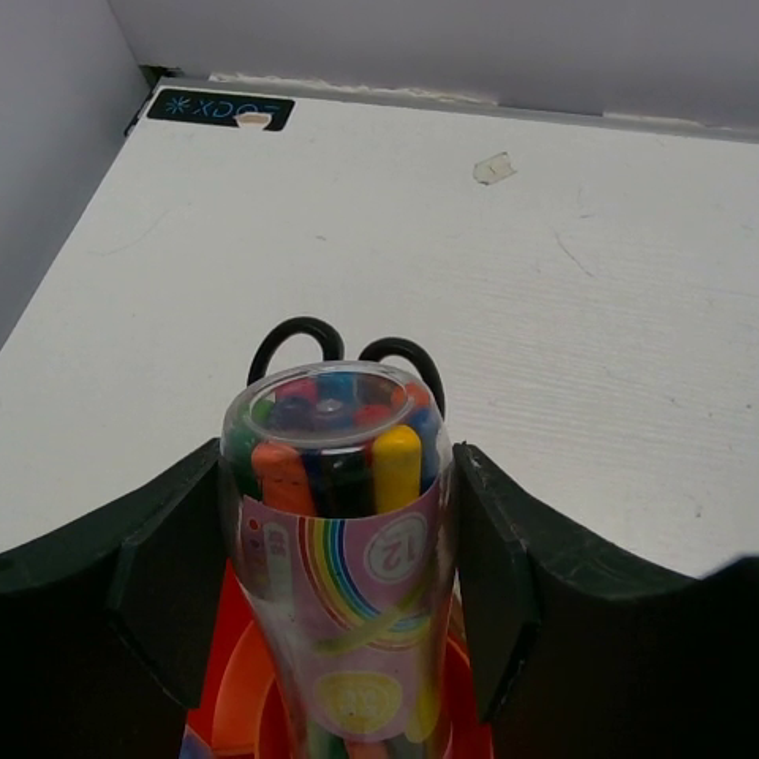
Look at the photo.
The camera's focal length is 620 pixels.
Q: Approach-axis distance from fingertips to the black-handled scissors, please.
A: 173 millimetres
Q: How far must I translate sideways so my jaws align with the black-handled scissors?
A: left: 32 millimetres
